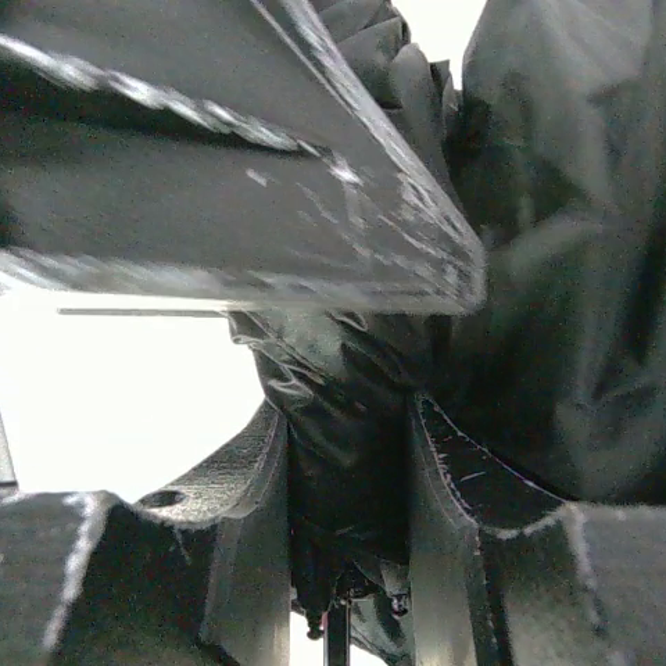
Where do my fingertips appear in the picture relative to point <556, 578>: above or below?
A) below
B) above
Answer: B) above
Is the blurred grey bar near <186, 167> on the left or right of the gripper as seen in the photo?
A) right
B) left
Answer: B) left
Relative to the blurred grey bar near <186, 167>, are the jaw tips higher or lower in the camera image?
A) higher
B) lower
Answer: B) lower
